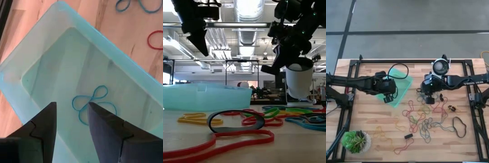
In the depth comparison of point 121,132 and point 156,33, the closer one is point 121,132.
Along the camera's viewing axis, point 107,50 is 0.27 m out.
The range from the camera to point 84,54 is 0.28 m.
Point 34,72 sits 0.31 m from the camera.
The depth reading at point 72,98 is 0.28 m.
